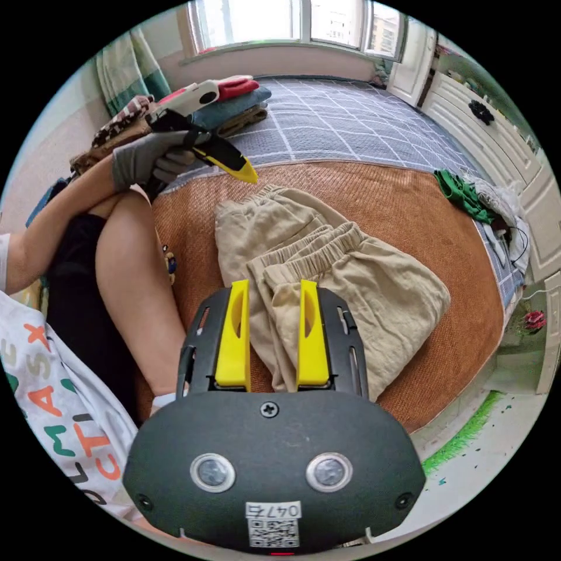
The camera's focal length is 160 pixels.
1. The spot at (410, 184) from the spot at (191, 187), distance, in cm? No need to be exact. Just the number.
57
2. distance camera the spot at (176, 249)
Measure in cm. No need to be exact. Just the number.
26
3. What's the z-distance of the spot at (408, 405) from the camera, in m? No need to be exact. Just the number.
0.19
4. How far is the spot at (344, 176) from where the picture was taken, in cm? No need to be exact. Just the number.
32
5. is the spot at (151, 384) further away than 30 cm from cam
no
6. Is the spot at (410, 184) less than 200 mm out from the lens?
no
